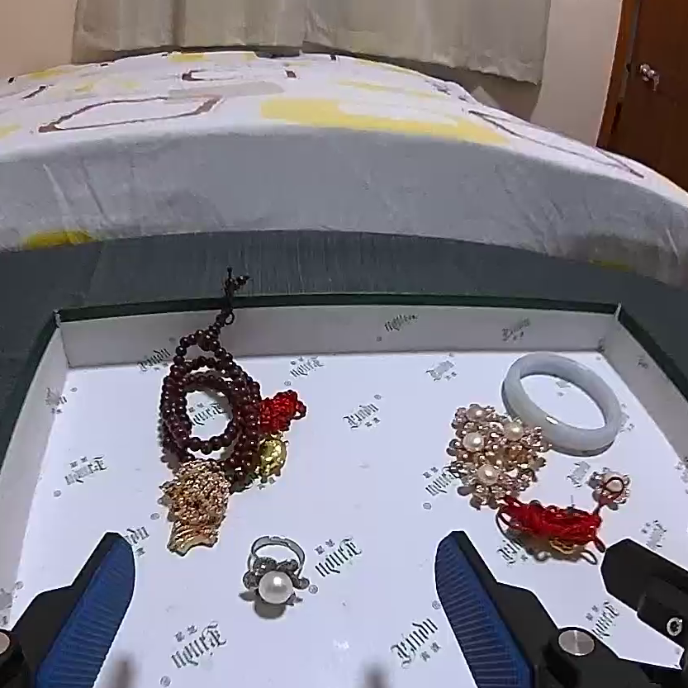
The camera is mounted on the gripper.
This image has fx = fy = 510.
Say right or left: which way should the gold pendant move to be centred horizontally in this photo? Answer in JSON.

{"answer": "right"}

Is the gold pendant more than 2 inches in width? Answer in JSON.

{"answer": false}

